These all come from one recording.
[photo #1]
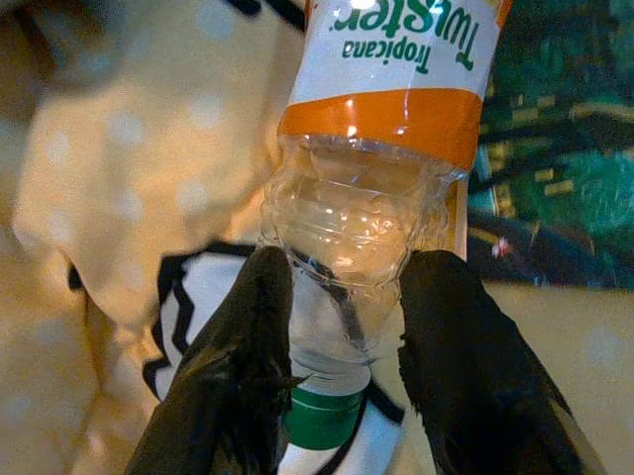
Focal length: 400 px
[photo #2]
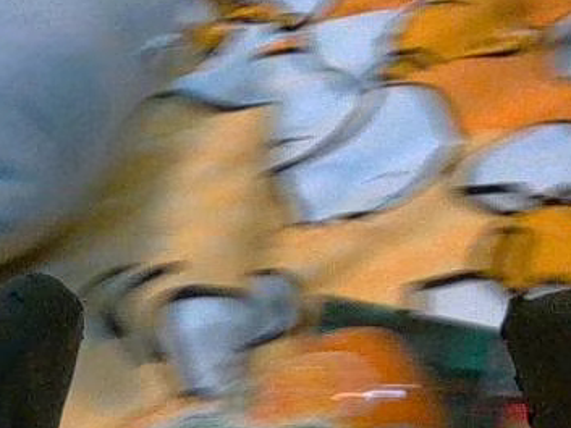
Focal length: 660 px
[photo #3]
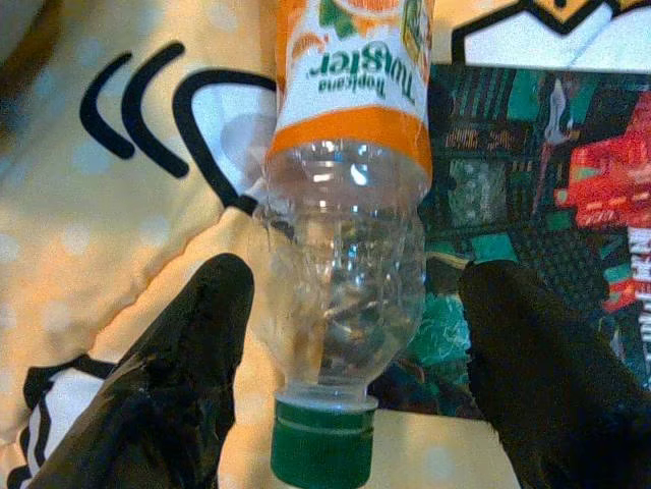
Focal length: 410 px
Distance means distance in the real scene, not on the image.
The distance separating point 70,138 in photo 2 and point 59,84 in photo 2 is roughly 18 mm.
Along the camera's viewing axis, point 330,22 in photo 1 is 99 mm out.
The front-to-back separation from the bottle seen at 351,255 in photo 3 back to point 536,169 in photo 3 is 38 mm.
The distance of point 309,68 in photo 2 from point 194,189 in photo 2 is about 189 mm.
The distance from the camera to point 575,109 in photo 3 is 155 mm.
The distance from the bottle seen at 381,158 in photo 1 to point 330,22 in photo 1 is 36 mm.
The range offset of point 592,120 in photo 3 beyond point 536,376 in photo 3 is 84 mm.
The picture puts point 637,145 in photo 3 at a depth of 150 mm.
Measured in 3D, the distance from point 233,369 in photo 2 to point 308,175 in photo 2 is 149 mm.
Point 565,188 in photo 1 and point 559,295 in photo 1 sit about 30 mm from each other.
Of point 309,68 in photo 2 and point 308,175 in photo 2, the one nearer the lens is point 308,175 in photo 2.
